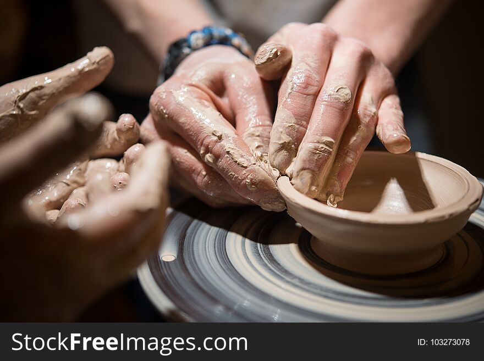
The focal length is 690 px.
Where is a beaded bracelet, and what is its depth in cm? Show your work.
Pixel: (199, 43)
Opposite edges: (163, 61), (240, 33)
Size in pixels = √((240 - 163)² + (61 - 33)²) = 82 px
Real size ≈ 5.6 cm
Distance from the camera = focal length × real size / size in pixels = 690 × 5.6 / 82 = 47.1 cm
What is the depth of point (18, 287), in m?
0.261
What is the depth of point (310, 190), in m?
0.353
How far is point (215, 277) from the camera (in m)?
0.338
